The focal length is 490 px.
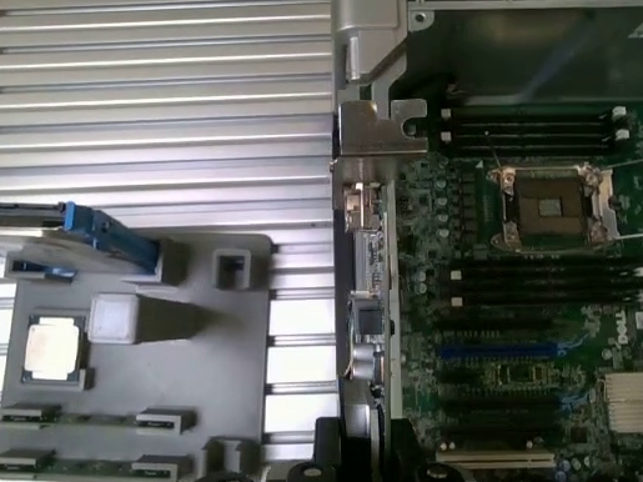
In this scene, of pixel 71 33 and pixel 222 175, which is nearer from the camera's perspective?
pixel 222 175

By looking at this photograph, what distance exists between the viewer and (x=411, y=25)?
27.7cm

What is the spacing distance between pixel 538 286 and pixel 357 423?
0.316 m

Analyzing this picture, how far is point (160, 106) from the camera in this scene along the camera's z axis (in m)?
0.450

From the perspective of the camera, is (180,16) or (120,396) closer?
(120,396)

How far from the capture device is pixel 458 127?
1.361 ft

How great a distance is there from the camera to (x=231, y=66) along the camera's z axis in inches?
17.88

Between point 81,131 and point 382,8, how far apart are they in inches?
12.15

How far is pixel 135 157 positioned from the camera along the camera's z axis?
0.442 metres

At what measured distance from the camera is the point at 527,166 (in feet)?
1.350

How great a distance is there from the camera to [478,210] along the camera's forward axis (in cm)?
40.7

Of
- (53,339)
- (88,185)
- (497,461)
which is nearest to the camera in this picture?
(497,461)

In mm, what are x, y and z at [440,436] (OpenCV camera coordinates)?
(92, 151, 376)

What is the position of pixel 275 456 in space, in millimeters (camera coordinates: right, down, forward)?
(-37, 174, 393)

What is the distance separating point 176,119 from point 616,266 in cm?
39.7

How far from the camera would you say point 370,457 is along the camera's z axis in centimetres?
11.9

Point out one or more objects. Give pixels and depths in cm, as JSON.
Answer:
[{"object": "square processor chip", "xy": [55, 350], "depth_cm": 39.1}, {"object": "grey holder tray", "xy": [227, 354], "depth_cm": 40.3}]

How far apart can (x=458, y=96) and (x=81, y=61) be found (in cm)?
34.8
